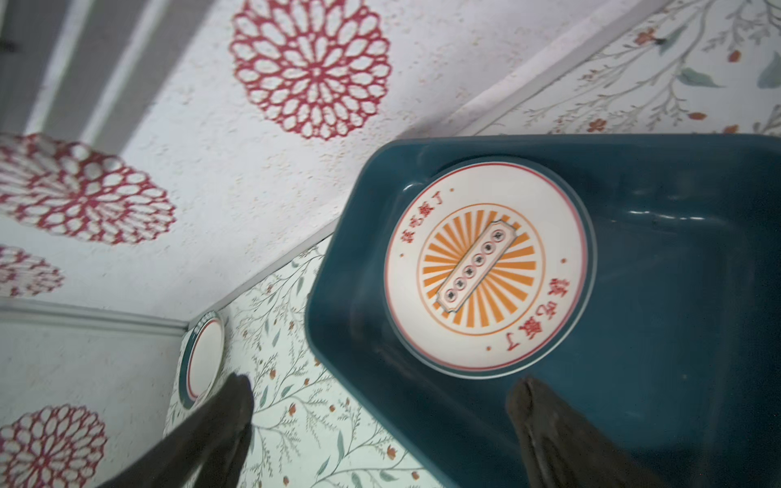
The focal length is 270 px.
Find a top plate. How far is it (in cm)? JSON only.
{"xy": [489, 273], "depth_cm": 23.2}
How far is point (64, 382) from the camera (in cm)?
55.6
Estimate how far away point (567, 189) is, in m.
0.205
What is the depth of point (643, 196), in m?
0.212
